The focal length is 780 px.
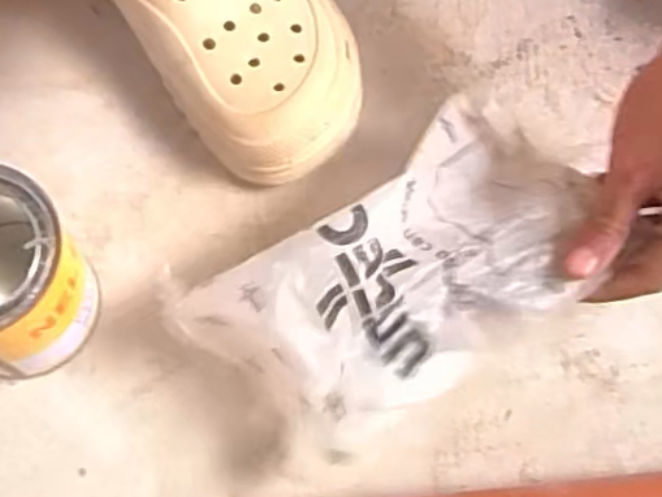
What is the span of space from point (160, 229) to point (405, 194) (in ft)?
0.524

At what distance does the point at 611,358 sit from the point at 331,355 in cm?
18.5

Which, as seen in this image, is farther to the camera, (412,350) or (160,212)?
(160,212)

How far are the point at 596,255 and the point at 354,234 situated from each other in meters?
0.127

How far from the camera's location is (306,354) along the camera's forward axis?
0.353 m

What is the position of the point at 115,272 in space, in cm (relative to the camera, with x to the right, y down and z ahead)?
(-12.5, 1.4, 44.7)

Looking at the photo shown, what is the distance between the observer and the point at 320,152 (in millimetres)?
448

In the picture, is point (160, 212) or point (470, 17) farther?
point (470, 17)

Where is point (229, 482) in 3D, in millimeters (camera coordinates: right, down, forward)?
(-54, 124, 413)

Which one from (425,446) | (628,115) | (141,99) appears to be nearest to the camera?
(628,115)

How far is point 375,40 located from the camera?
1.685 ft

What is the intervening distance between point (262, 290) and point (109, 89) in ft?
0.677

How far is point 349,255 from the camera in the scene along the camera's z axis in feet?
1.181

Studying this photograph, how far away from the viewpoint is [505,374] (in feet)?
1.472

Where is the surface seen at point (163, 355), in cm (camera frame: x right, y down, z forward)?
(-9.3, 6.0, 43.2)

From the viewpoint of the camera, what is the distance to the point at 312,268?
1.175ft

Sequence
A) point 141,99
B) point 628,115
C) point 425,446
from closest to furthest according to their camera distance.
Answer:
1. point 628,115
2. point 425,446
3. point 141,99

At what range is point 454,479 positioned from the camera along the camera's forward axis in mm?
426

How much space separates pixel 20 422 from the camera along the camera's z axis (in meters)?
0.418

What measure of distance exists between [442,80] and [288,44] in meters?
0.115

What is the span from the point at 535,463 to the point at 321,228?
185 millimetres

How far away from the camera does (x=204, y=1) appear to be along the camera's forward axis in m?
0.434

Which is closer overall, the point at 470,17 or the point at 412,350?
the point at 412,350
